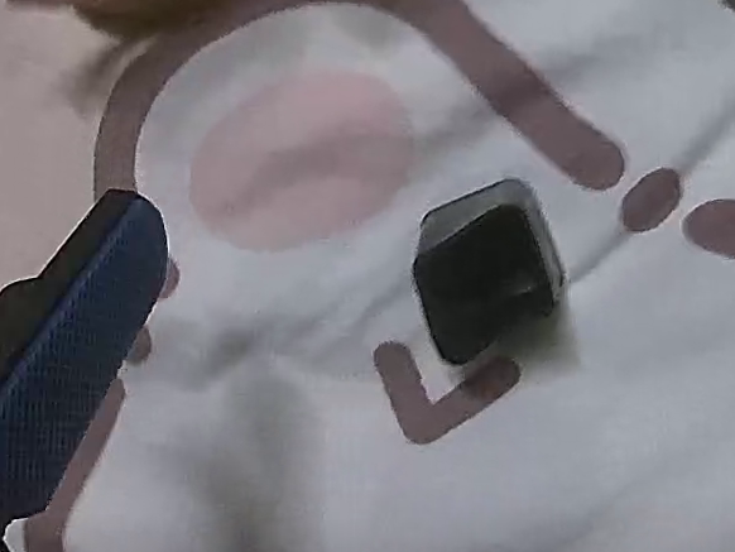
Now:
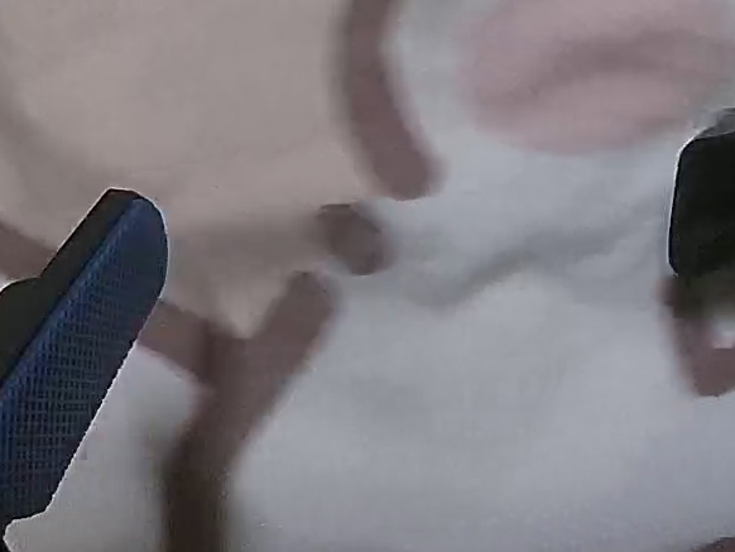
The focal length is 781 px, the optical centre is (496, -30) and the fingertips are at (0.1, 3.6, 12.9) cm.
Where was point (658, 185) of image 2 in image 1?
[360, 269]
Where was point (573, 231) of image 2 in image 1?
[292, 315]
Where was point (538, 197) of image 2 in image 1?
[261, 289]
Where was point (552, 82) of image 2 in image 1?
[263, 190]
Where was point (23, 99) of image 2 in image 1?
out of view
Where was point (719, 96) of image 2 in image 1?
[406, 185]
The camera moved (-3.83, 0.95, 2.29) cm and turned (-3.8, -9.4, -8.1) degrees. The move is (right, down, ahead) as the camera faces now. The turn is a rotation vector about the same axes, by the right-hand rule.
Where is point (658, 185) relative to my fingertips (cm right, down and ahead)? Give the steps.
Same point in image 1: (360, 269)
Lens distortion: too large to triangulate
Depth ≈ 12.7 cm
Right of the camera ≈ 2.8 cm
Down from the camera ≈ 3.7 cm
From the fingertips = (right, down, depth) - fingertips = (2.8, 3.7, 12.7) - (0.1, 3.6, 12.9) = (2.7, 0.1, -0.2) cm
Between the fingers? maybe
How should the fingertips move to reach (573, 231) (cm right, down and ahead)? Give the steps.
Same point in image 1: (292, 315)
Lens distortion: too large to triangulate
Depth ≈ 12.6 cm
Right of the camera ≈ 1.3 cm
Down from the camera ≈ 4.4 cm
From the fingertips = (right, down, depth) - fingertips = (1.3, 4.4, 12.6) - (0.1, 3.6, 12.9) = (1.2, 0.8, -0.3) cm
Between the fingers? yes
